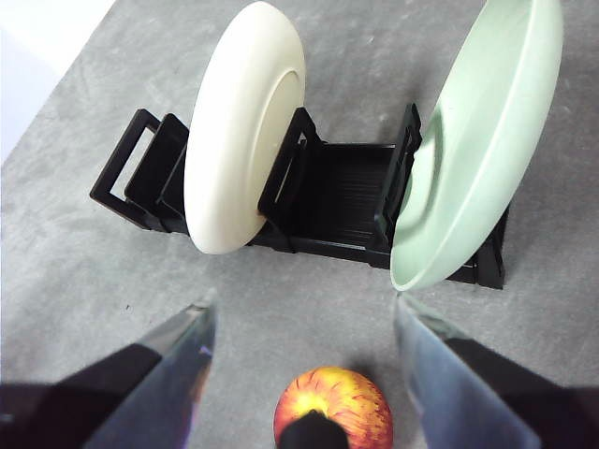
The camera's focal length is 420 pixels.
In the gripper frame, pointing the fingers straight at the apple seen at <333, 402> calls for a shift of 0.6 in right and 4.7 in down.
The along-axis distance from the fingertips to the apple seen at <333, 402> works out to 3.2 in.
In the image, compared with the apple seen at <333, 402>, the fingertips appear higher.
